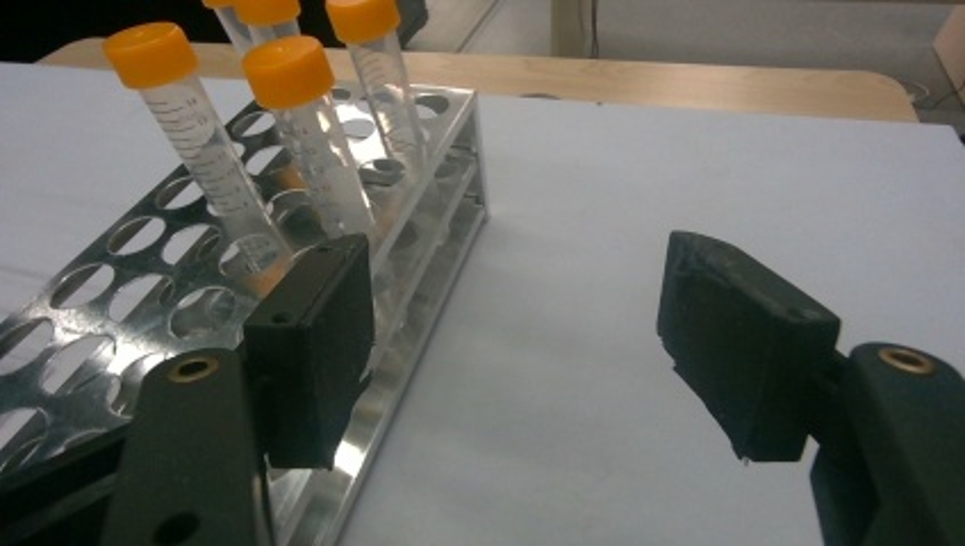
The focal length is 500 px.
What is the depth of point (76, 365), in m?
0.13
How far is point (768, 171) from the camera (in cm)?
27.2
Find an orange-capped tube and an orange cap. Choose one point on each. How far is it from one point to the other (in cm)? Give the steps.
Orange-capped tube: at (285, 64), depth ~ 12.2 cm
Orange cap: at (149, 51), depth ~ 13.2 cm
Difference across the image ~ 4.2 cm
Depth difference = 13.2 - 12.2 = 1.0 cm
Straight-line distance = sqrt(difference across the image**2 + depth difference**2) = sqrt(4.2**2 + 1.0**2) = 4.3 cm
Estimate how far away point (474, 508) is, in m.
0.17
